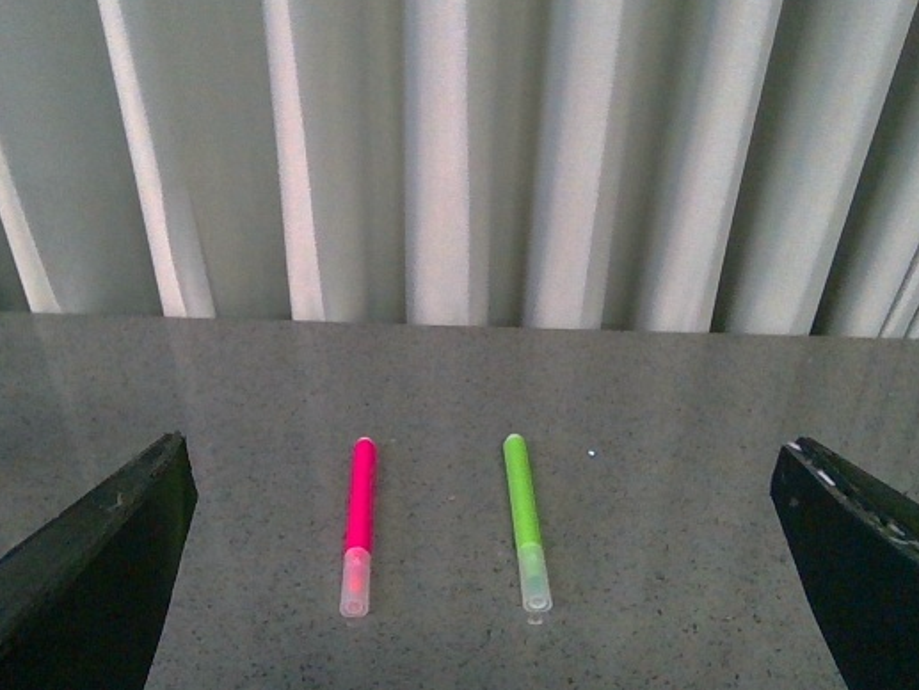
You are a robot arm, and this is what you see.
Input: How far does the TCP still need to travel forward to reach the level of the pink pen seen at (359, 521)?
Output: 22.8 cm
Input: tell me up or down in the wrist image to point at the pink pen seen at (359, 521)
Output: down
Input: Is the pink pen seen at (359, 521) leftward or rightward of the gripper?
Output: left
